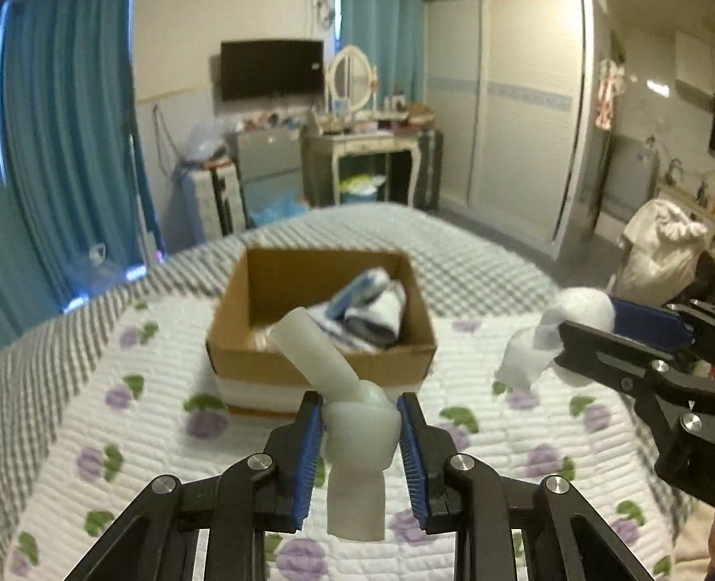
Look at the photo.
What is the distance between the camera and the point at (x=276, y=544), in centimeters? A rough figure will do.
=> 21 centimeters
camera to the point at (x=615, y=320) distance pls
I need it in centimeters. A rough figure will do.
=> 12 centimeters
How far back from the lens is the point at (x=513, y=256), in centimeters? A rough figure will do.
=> 60 centimeters
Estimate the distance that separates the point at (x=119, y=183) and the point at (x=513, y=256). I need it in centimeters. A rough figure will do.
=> 215 centimeters
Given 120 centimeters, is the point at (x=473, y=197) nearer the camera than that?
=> no
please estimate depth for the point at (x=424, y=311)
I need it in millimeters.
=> 337 millimeters
